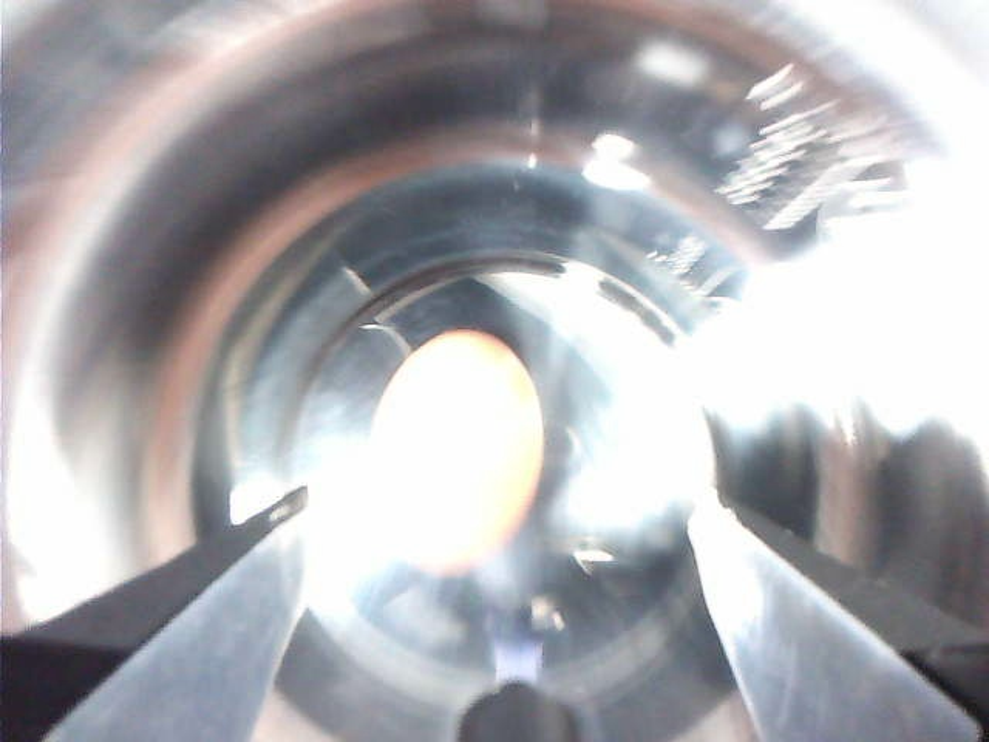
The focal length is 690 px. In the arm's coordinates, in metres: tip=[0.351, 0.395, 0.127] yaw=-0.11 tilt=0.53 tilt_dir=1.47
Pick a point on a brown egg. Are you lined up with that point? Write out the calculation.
Brown egg: at (458, 418)
Spot straight below the gripper: (505, 499)
Offset right in the image ≈ -0.011 m
Offset up in the image ≈ 0.018 m
Image right, in the arm's axes = (cos(yaw), sin(yaw)) = (cos(-0.11), sin(-0.11)) = (0.994, -0.110)
Image up, in the arm's axes = (-sin(yaw), cos(yaw)) = (0.110, 0.994)
Move = offset right × image right + offset up × image up = -0.011 × (0.994, -0.110) + 0.018 × (0.110, 0.994) = (-0.009, 0.019) m
New position = tip + move = (0.351, 0.395) + (-0.009, 0.019) = (0.342, 0.414) m
Distance to move = √((-0.009)² + 0.019²) = 0.021 m
Lined up (within 0.02 m)? 0.021 ≥ 0.02, so no
